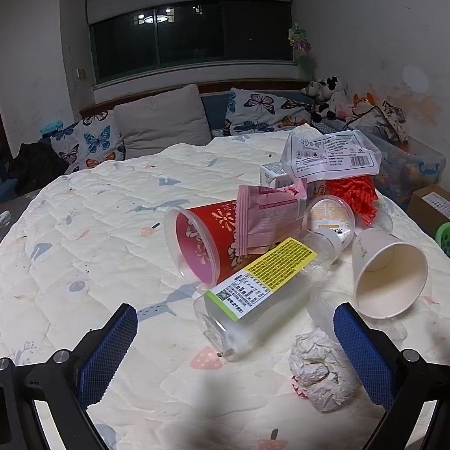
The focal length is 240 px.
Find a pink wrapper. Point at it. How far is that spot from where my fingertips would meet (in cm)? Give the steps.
Where the fingertips would meet: at (232, 300), depth ≈ 13.1 cm
Pink wrapper: at (269, 215), depth ≈ 20.5 cm
Ahead = object depth - fingertip depth = 20.5 - 13.1 = 7.4 cm
Right of the fingertips ≈ 3.2 cm
Down from the fingertips ≈ -5.3 cm
Straight-line distance = √(ahead² + right² + down²) = √(7.4² + 3.2² + (-5.3)²) = 9.6 cm
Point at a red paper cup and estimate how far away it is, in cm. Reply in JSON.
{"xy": [208, 238], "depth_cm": 20.6}
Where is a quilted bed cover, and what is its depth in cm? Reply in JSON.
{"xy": [180, 413], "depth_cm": 15.1}
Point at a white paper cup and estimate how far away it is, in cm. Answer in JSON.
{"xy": [390, 267], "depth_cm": 20.5}
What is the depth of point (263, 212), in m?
0.20
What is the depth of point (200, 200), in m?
0.40
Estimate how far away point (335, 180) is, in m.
0.28
